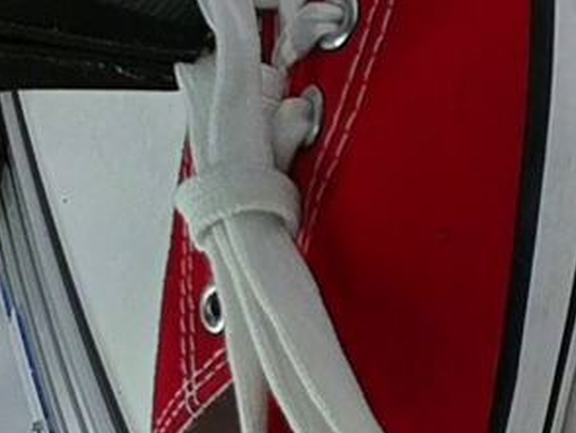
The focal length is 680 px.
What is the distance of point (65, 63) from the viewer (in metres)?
0.12

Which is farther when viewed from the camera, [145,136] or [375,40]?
[145,136]

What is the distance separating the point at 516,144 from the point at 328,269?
0.03 meters

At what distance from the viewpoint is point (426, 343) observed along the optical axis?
0.309ft

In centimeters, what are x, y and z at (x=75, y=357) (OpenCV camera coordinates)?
(-10.7, 7.0, 32.3)

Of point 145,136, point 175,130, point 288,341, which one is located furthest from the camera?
point 145,136

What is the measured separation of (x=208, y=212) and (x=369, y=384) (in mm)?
34

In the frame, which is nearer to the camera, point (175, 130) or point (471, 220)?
point (471, 220)

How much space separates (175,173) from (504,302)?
0.17 meters

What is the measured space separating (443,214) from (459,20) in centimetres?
2.8

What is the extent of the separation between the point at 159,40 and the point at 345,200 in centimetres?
4.7

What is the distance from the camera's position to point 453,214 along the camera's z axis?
3.66 inches

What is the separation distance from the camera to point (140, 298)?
0.906 ft

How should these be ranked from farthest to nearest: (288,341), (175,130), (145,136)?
(145,136), (175,130), (288,341)

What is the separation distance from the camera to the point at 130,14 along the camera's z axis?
0.372ft

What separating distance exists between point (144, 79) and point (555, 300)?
81 mm

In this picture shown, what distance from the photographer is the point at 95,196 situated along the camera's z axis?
1.053 ft

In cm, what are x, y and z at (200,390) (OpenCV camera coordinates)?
(-1.6, 3.1, 11.6)

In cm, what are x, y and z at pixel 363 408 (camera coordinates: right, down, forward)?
(1.0, 2.5, 8.4)

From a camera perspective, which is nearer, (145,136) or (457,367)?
(457,367)

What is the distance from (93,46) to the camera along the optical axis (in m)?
0.12

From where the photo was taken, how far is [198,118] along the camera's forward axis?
0.11m

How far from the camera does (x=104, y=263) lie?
31.2 centimetres
